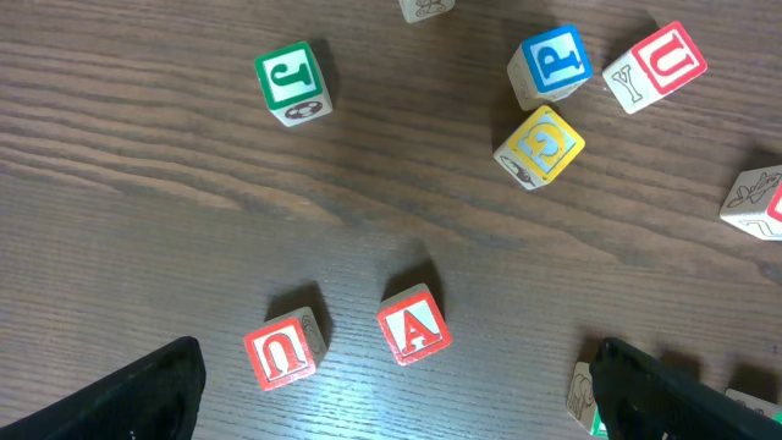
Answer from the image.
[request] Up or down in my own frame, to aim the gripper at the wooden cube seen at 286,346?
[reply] Down
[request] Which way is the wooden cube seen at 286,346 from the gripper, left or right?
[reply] Left
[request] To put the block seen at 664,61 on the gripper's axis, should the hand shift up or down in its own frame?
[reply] Up
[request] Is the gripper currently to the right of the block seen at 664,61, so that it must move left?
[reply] No
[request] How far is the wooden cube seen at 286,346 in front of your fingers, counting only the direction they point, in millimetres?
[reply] ~80 mm
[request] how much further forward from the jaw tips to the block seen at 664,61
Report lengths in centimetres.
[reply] ~14.6 cm
